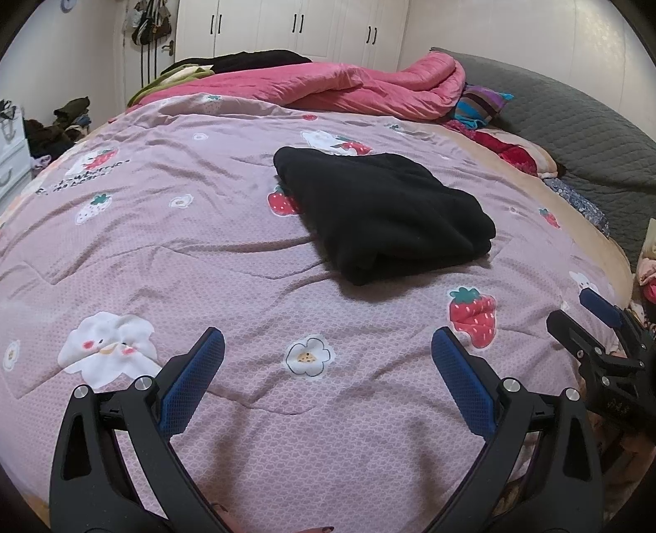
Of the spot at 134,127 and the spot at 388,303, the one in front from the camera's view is the spot at 388,303.
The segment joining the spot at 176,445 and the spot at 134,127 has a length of 72.8 centimetres.
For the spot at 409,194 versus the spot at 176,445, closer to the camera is the spot at 176,445.
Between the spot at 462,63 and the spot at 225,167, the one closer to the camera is the spot at 225,167.
